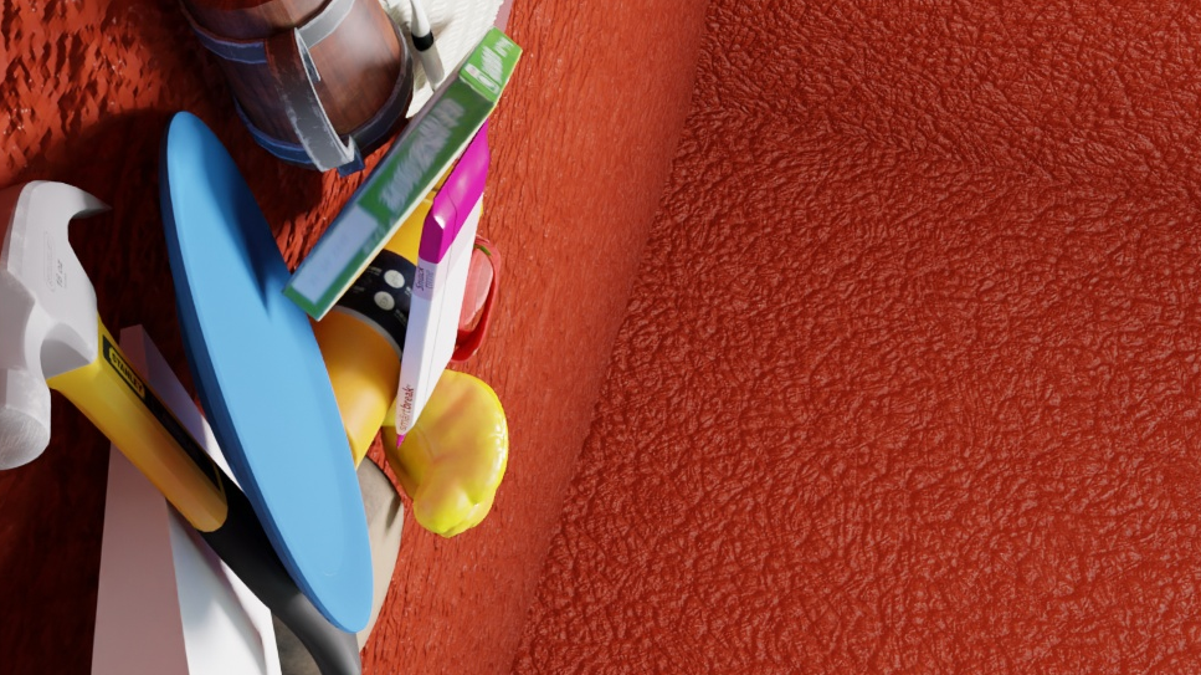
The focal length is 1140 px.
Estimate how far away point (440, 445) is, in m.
0.770
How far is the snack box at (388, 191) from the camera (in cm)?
57.3
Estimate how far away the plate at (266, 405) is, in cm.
47.8
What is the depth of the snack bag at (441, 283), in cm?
60.6
